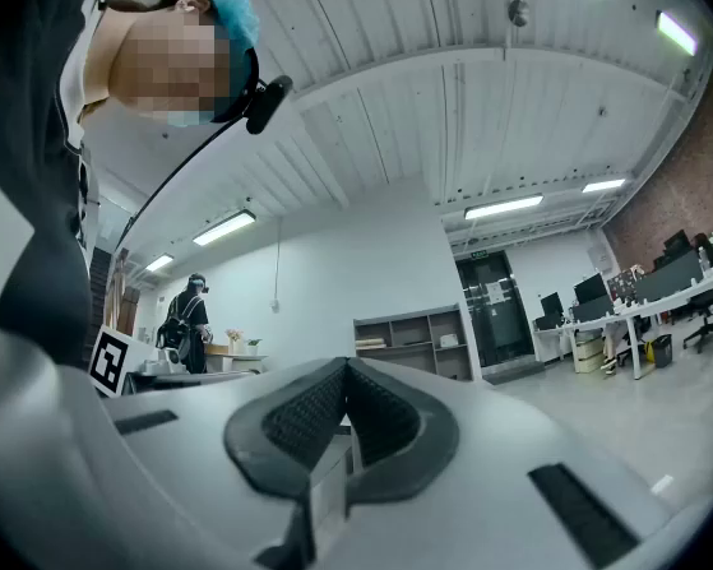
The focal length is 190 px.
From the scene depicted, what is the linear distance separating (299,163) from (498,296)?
453.0 cm

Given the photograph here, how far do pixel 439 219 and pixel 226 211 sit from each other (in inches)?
108.44

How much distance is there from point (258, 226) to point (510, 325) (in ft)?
17.13

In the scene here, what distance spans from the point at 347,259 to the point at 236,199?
168.8 cm

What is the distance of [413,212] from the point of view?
1927mm

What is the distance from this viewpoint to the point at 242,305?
2.33m

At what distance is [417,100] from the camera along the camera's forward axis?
1.22 m

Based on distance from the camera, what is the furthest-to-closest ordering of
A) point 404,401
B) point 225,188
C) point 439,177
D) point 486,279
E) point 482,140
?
point 486,279 > point 439,177 > point 225,188 > point 482,140 > point 404,401

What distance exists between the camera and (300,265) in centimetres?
219.7

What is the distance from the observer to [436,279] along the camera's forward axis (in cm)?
167.2

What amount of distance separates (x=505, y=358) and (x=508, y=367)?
21.2 cm

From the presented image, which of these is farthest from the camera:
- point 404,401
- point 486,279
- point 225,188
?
point 486,279

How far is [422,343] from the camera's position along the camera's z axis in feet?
4.76

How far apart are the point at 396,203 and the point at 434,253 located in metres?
0.74

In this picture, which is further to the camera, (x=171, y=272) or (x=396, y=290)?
(x=171, y=272)

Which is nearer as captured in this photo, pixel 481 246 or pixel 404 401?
pixel 404 401

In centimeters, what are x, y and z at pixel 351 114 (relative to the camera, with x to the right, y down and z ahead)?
(-3.5, -152.5, 133.8)

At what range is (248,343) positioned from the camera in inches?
74.44

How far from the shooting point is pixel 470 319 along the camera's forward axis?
1490 millimetres

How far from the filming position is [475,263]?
408.6 cm

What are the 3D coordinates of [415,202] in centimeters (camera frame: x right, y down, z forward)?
(65.8, -90.8, 195.9)

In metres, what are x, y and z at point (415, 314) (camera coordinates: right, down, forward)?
(0.489, 0.249, 1.571)
